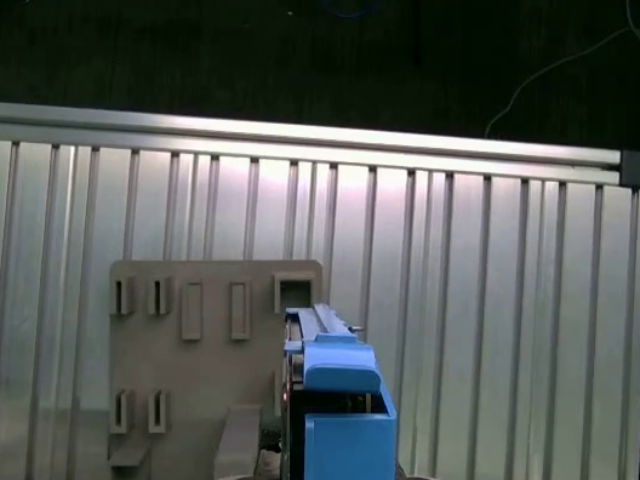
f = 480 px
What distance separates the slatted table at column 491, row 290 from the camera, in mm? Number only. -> 495
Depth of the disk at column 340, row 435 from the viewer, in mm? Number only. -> 105
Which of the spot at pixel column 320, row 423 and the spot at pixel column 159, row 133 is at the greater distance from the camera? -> spot at pixel column 159, row 133
